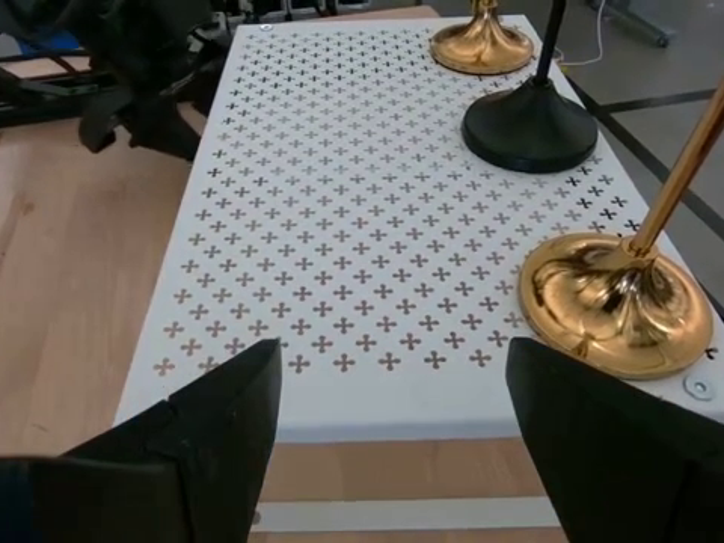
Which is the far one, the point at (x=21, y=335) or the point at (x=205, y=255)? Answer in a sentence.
The point at (x=21, y=335) is the farther one.

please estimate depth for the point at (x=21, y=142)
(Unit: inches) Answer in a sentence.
That's 20.1 in.

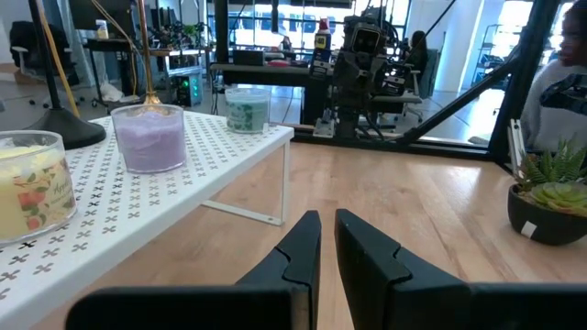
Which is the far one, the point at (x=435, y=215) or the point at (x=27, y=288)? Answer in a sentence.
The point at (x=435, y=215) is the farther one.

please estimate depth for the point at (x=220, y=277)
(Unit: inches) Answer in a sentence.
That's 12.3 in.

